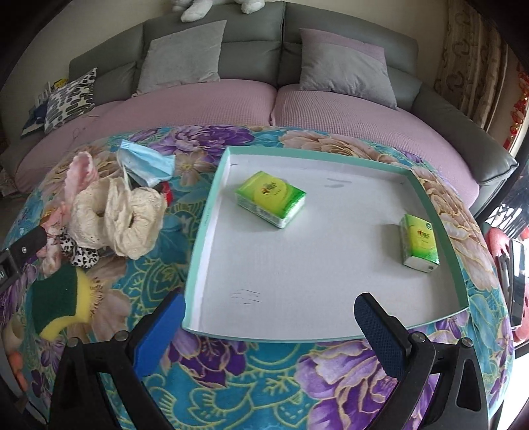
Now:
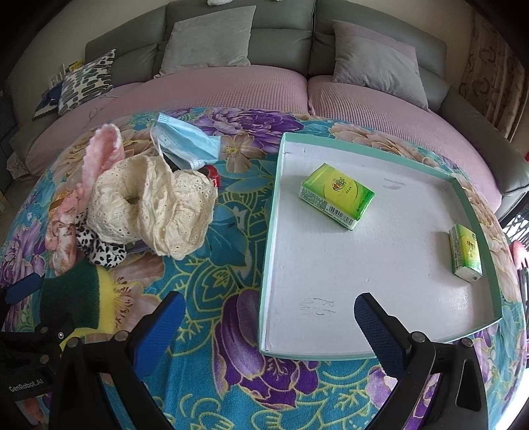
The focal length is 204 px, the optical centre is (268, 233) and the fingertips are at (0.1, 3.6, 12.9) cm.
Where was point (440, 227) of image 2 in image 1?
[388, 219]
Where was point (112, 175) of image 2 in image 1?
[86, 194]
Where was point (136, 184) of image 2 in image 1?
[104, 201]
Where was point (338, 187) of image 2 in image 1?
[268, 190]
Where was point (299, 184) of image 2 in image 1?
[234, 191]
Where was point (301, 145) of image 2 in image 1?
[245, 156]
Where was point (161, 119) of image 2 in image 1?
[123, 145]
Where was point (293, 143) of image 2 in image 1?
[237, 155]
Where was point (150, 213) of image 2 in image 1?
[111, 223]
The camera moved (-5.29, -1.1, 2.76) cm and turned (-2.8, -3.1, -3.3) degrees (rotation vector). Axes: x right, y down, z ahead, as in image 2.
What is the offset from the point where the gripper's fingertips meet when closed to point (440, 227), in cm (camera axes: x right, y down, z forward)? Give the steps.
Match in image 1: (388, 219)
Lens distortion: too large to triangulate
Depth by eye ≈ 19.4 cm
Right of the camera ≈ 22.3 cm
Down from the camera ≈ -0.8 cm
Offset = (right, down, depth) - fingertips = (22.3, -0.8, 19.4) - (0.1, 3.6, 12.9) = (22.2, -4.4, 6.5) cm
Between the fingers? no
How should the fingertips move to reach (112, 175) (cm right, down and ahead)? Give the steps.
Match in image 1: (86, 194)
Lens distortion: too large to triangulate
Depth by eye ≈ 14.3 cm
Right of the camera ≈ -14.5 cm
Down from the camera ≈ -5.4 cm
Offset = (right, down, depth) - fingertips = (-14.5, -5.4, 14.3) - (0.1, 3.6, 12.9) = (-14.6, -9.0, 1.4) cm
Between the fingers? no
